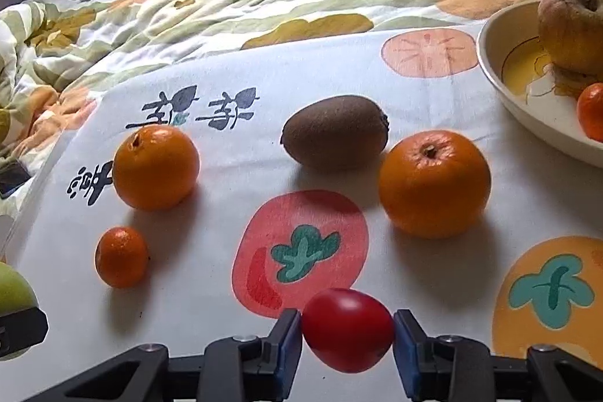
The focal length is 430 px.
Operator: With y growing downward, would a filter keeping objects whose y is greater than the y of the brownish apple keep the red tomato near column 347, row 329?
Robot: Yes
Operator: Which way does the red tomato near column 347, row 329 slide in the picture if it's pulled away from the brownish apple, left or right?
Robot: Left
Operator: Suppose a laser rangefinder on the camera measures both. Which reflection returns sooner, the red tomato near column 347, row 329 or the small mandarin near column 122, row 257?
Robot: The red tomato
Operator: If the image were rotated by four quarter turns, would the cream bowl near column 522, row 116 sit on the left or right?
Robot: Right
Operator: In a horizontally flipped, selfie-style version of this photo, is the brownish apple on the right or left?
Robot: Left
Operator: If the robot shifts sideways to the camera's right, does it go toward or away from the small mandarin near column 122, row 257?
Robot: Away from
